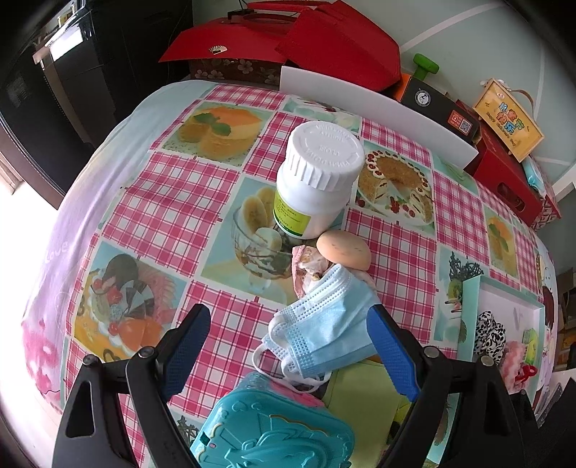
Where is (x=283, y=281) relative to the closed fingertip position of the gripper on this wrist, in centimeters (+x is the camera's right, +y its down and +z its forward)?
(-0.3, -0.5, 6.3)

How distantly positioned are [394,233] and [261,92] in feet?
0.948

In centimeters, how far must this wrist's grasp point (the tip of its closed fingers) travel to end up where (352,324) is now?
5.5

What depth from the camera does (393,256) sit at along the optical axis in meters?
0.214

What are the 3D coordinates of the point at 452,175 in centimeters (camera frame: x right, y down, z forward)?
(27.0, -11.7, 27.2)

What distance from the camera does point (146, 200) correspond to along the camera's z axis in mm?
201

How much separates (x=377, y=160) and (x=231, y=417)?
0.302 metres

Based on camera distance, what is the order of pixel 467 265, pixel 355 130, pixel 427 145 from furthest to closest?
1. pixel 427 145
2. pixel 355 130
3. pixel 467 265

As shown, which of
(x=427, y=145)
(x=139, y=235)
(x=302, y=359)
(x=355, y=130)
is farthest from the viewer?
(x=427, y=145)

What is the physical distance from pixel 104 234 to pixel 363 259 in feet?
0.853

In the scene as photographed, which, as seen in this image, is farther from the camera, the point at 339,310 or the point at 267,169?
the point at 267,169

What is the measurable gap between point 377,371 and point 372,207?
170mm

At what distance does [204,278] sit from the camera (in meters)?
0.186

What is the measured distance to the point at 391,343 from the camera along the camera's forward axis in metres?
0.081

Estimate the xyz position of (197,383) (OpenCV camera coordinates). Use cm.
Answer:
(-7.6, 11.7, 15.2)

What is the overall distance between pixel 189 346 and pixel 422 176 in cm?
32.7

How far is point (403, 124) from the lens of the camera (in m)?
0.309

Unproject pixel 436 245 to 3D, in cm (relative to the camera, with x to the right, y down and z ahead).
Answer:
(18.1, -0.2, 22.4)

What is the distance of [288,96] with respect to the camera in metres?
0.287

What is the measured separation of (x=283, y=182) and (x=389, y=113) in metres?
0.301

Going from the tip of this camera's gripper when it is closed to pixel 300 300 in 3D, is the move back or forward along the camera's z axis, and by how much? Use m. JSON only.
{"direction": "forward", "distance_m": 0.033}

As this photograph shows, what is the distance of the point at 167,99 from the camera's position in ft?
0.882

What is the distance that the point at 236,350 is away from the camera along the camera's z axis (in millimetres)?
168

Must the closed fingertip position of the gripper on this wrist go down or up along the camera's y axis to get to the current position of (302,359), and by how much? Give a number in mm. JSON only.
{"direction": "down", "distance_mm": 44}

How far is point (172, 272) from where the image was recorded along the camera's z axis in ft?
0.599

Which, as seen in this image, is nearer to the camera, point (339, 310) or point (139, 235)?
point (339, 310)
